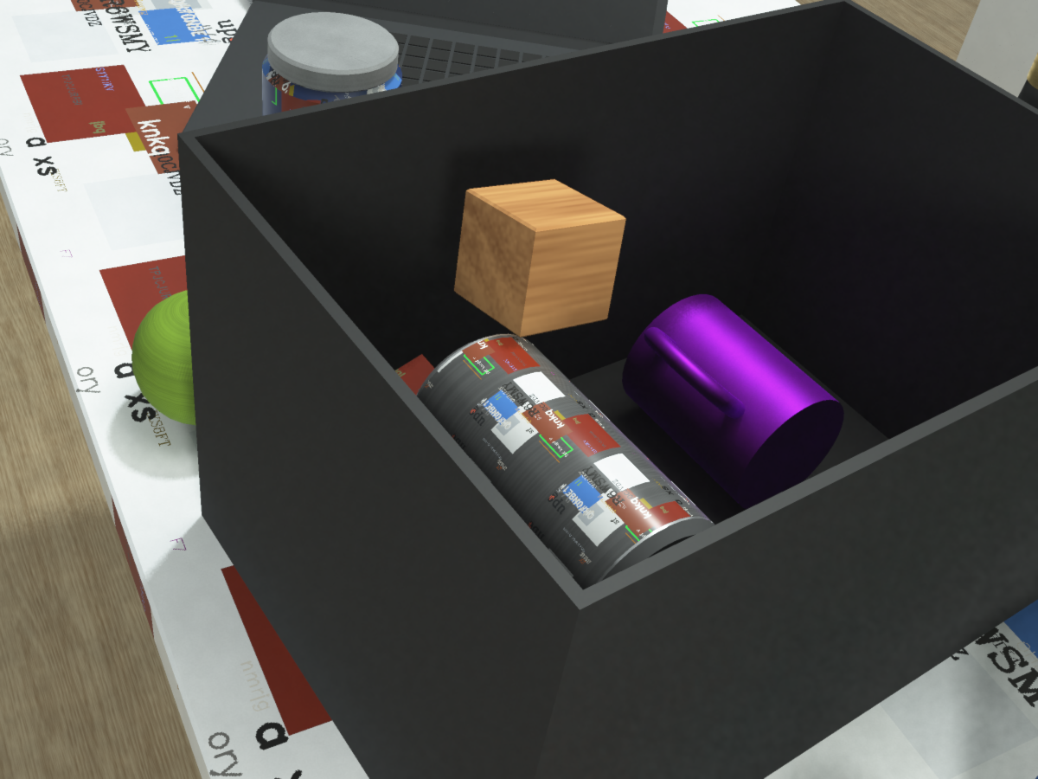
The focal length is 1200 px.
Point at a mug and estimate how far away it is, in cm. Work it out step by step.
Location: (740, 411)
Edge pixels: (685, 451), (774, 347)
Span in pixels = √((774 − 685)² + (451 − 347)²) = 137 px
Physical span ≈ 7.3 cm
Depth = focal length × physical span / span in pixels = 1200 × 7.3 / 137 = 63.9 cm
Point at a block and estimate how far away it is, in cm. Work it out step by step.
Location: (538, 255)
Edge pixels: (459, 248), (616, 267)
Span in pixels = √((616 − 459)² + (267 − 248)²) = 158 px
Physical span ≈ 6.6 cm
Depth = focal length × physical span / span in pixels = 1200 × 6.6 / 158 = 50.1 cm
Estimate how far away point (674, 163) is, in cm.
64.9
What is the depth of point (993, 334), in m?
0.635
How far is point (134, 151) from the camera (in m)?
0.844
